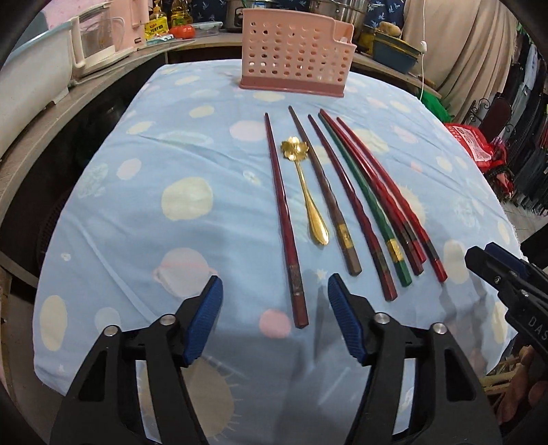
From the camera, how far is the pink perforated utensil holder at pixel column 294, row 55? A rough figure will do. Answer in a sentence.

From the lens, the pink perforated utensil holder at pixel column 294, row 55 is about 10 in away.

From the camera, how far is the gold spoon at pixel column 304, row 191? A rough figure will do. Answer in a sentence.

From the lens, the gold spoon at pixel column 304, row 191 is about 7 in away.

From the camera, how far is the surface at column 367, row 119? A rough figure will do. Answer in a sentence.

From the lens, the surface at column 367, row 119 is about 11 in away.

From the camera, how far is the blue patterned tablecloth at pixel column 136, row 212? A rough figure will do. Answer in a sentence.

From the lens, the blue patterned tablecloth at pixel column 136, row 212 is about 6 in away.

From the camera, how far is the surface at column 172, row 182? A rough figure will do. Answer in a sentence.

From the lens, the surface at column 172, row 182 is about 7 in away.

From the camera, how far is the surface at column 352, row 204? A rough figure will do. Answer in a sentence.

From the lens, the surface at column 352, row 204 is about 7 in away.

